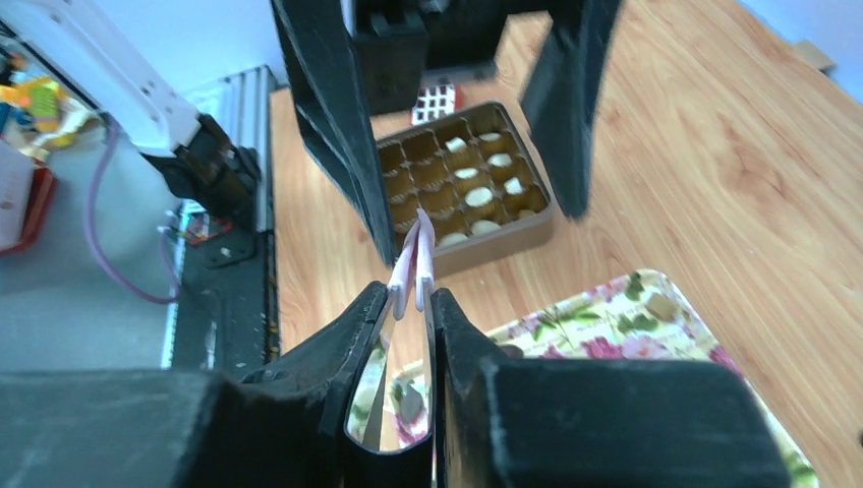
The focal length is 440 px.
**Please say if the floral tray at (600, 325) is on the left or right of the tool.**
Right

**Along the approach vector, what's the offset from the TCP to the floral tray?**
12.7 centimeters

